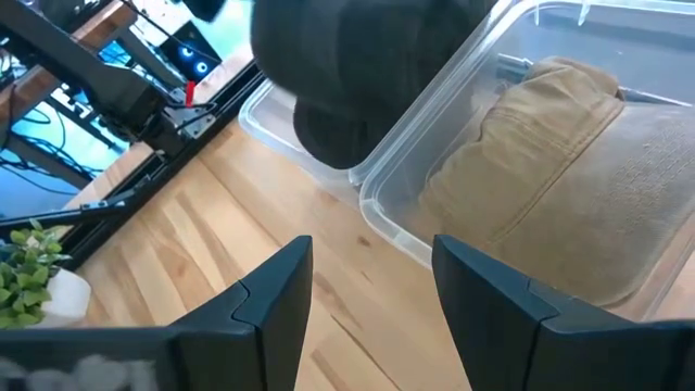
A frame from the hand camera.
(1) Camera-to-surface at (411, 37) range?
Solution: 28.9 cm.
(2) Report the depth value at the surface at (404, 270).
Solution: 37.5 cm.
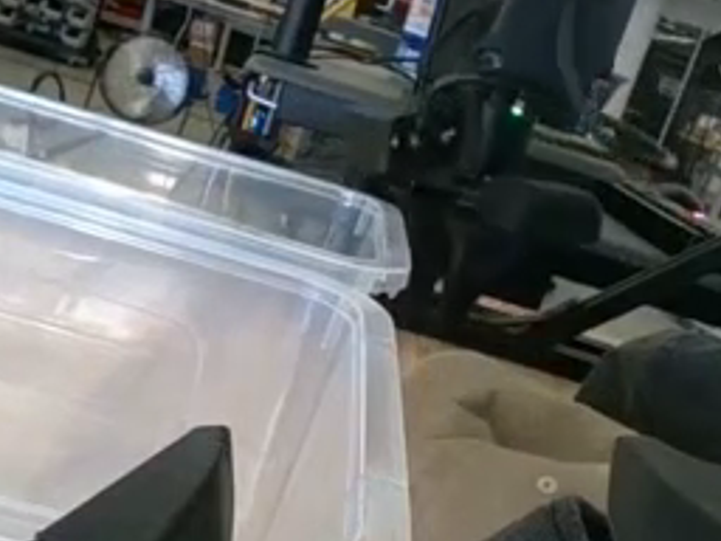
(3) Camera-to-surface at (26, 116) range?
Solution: 41.4 cm.
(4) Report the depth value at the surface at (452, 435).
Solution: 55.9 cm.
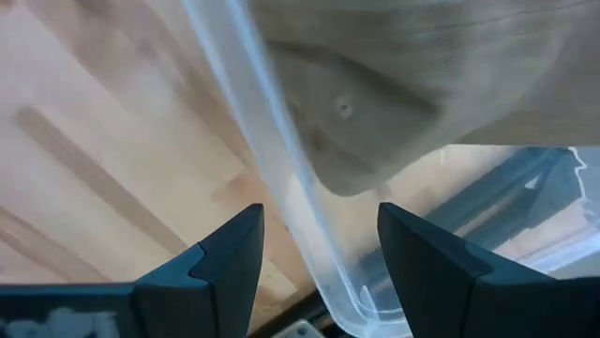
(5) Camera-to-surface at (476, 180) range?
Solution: 30.9 cm.
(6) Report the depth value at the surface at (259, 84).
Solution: 22.8 cm.
